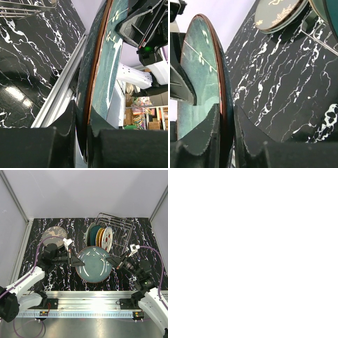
### how far left-right is the racked dark teal plate @ [333, 2] relative to the hand
Right 152 millimetres.

### How far is the racked dark teal plate @ [333, 2] in front of your fingers, counting only the gripper's forward direction?
186 millimetres.

